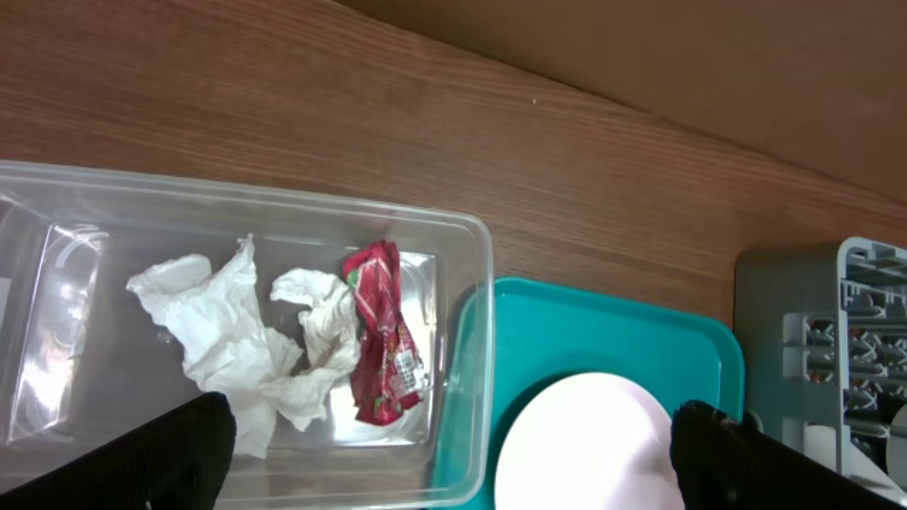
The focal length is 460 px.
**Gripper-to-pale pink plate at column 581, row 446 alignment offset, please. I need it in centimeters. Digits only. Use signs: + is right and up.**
11.3, -26.5

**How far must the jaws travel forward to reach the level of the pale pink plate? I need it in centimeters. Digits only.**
22.6

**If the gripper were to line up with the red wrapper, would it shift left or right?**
left

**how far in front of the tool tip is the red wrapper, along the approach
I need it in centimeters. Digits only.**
21.9

